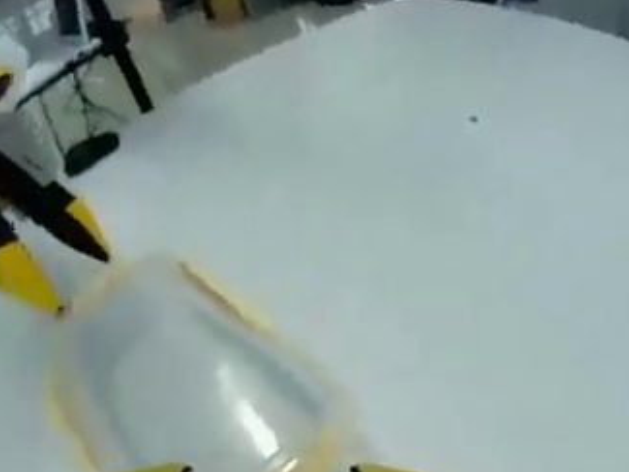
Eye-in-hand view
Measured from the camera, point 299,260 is 13 in away.
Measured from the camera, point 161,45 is 172 in away.
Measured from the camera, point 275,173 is 17 in away.
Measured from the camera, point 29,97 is 22 in away.
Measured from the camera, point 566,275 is 10 in away.
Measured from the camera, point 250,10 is 169 in away.
